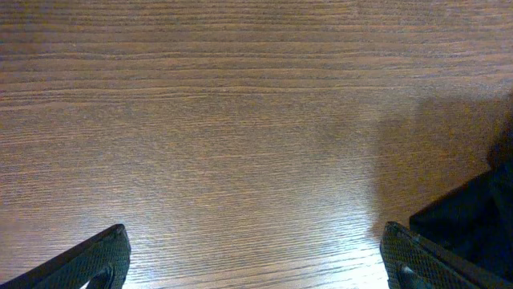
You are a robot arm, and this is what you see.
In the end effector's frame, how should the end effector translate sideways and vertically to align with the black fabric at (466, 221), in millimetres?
right 189; down 92
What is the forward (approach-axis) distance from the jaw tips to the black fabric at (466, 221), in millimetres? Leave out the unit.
108
